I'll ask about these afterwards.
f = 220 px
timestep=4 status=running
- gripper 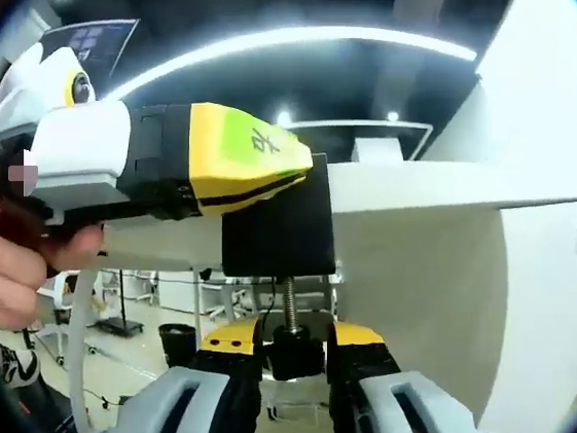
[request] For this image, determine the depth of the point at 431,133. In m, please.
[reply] 3.022
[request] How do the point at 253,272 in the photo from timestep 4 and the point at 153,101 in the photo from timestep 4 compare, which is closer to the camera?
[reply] point at 253,272 in the photo from timestep 4
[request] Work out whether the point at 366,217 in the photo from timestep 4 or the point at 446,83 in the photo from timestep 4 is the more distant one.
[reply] point at 446,83 in the photo from timestep 4
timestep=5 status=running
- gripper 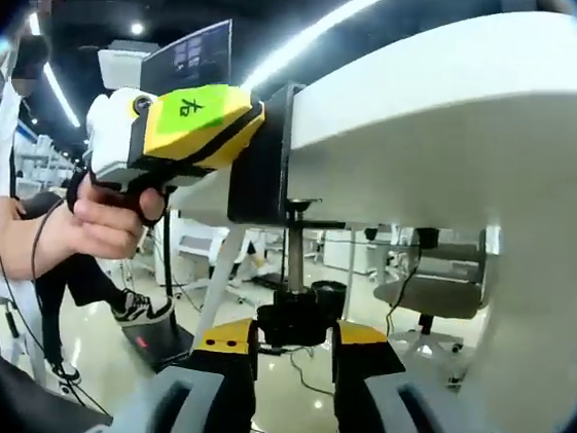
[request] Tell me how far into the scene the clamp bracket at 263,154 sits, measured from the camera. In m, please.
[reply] 0.080
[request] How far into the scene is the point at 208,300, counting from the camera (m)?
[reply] 0.713
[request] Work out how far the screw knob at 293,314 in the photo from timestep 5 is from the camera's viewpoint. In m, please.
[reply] 0.095
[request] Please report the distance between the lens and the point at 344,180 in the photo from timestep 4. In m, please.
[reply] 0.094
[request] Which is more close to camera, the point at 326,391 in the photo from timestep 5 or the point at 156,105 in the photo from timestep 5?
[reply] point at 156,105 in the photo from timestep 5
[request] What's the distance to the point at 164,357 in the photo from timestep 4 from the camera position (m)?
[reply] 1.045
